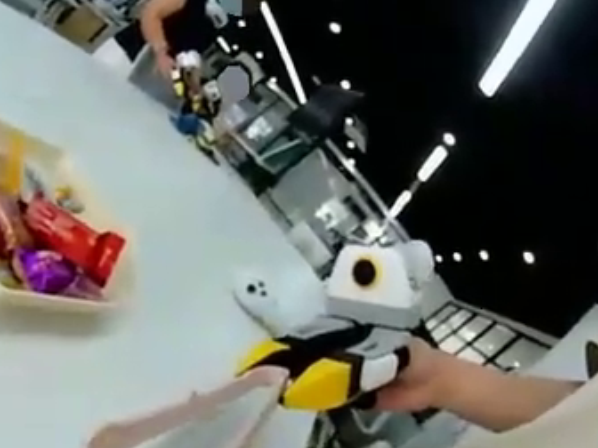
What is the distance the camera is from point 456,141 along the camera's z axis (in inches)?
158.20

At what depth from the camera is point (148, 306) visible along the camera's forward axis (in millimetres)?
335

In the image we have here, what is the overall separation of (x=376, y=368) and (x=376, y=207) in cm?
562.5

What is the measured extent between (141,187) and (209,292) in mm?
203

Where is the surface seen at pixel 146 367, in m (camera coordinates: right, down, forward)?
(-0.120, 0.114, 0.269)

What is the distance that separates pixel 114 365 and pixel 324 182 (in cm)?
543.7

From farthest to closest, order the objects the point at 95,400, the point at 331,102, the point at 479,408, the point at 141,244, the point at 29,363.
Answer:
the point at 331,102, the point at 141,244, the point at 479,408, the point at 95,400, the point at 29,363

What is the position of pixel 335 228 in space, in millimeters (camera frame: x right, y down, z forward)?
(540, 56, 5585)

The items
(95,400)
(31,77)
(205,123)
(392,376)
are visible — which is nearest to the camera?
(95,400)

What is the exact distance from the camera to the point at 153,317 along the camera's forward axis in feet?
1.088

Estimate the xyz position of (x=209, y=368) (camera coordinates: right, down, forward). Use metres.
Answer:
(-0.089, 0.147, 0.356)

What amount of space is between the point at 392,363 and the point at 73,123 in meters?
0.535

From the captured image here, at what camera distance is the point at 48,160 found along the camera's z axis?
0.306m

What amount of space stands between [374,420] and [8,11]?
8.621 feet

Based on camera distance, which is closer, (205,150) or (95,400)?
(95,400)

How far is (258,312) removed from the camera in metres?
0.578

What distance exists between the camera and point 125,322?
0.284 meters

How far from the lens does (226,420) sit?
1.036 ft

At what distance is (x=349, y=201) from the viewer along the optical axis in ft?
18.496

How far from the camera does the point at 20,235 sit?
20.1 cm

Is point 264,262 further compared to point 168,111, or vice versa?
point 168,111

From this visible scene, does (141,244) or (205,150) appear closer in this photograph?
(141,244)

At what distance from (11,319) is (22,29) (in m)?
0.800
